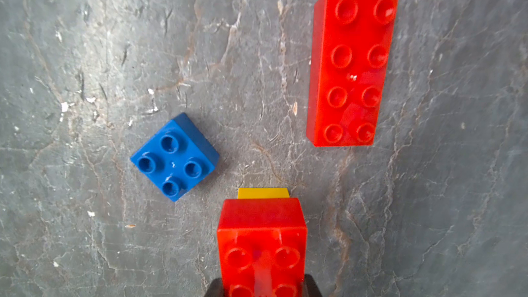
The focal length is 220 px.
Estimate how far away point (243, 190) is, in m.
0.138
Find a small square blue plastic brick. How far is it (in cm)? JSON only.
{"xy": [178, 157], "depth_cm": 11.5}
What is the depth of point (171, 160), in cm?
11.5
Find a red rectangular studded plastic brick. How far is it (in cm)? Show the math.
Pixel: (262, 230)
Edges: (222, 278), (303, 277)
Apparent span = sqrt((303 - 222)**2 + (278 - 277)**2) = 81 px
True span ~ 3.1 cm
Distance from the camera = focal length * true span / apparent span = 220 * 3.1 / 81 = 8.4 cm
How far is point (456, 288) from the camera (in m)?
0.188
